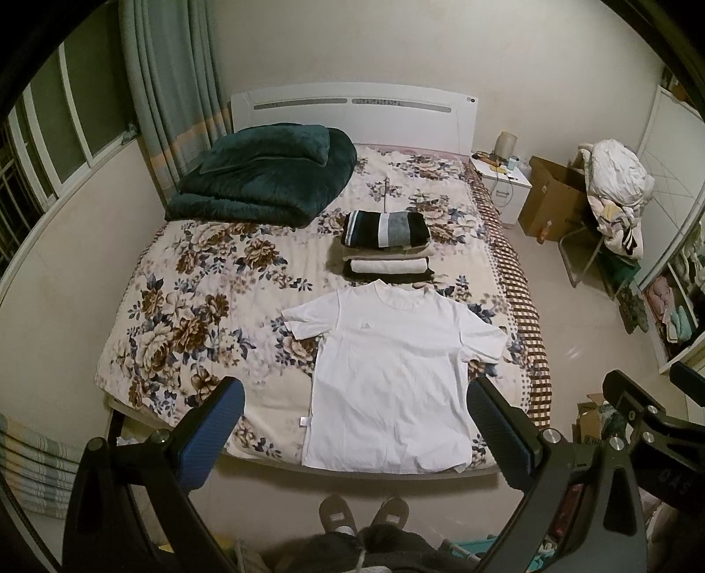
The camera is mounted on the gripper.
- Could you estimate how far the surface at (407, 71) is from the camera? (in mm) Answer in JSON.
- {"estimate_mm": 1439}
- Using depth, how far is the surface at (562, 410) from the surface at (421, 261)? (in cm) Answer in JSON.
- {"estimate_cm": 133.5}
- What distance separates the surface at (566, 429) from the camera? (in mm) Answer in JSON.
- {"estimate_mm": 1124}
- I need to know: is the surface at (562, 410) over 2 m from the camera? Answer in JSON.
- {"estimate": false}
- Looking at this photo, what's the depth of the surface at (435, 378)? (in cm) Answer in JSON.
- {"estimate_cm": 83.4}
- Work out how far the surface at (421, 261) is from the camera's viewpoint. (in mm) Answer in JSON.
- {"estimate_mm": 1004}
